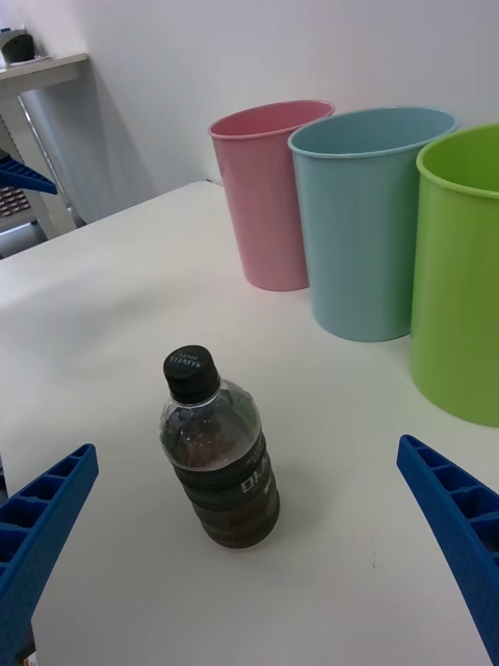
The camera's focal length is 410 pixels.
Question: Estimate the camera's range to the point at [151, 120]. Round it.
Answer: 121 cm

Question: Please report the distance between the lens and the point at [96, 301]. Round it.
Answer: 68 cm

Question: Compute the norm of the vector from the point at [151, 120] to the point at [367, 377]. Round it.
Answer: 110 cm

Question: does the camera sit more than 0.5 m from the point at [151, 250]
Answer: yes

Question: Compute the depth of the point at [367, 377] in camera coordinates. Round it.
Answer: 45 cm

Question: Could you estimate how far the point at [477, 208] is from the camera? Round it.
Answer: 27 cm

